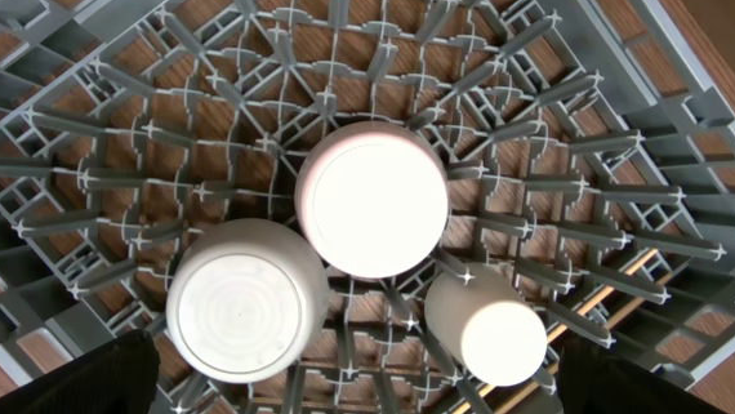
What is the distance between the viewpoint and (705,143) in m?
0.334

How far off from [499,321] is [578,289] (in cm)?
16.2

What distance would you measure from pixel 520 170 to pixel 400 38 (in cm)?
16.0

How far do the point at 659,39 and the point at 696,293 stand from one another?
217 millimetres

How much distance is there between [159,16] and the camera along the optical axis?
337mm

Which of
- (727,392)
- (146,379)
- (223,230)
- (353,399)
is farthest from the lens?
(727,392)

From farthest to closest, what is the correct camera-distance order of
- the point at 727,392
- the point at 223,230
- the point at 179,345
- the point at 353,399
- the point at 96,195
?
1. the point at 727,392
2. the point at 353,399
3. the point at 96,195
4. the point at 223,230
5. the point at 179,345

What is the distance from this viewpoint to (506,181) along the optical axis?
38.1cm

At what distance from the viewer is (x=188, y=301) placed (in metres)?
0.274

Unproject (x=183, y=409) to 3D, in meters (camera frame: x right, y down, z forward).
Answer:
(-0.144, 0.159, 0.324)

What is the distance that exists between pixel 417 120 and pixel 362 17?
102mm

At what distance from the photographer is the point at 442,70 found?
0.370m

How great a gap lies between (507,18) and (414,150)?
0.177 meters

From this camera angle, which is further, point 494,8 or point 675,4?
point 675,4

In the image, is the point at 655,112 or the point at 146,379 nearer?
the point at 146,379

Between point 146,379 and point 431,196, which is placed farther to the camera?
point 431,196

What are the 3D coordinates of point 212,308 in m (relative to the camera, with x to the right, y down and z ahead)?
(-0.103, 0.068, 0.276)

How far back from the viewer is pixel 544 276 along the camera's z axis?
353 millimetres

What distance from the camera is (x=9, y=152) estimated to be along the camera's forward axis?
338 mm

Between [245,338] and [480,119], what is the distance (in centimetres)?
26.1

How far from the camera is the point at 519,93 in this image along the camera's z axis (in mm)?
365

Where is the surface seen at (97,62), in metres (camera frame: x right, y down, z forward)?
(-0.201, -0.107, 0.304)

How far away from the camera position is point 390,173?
0.906 ft
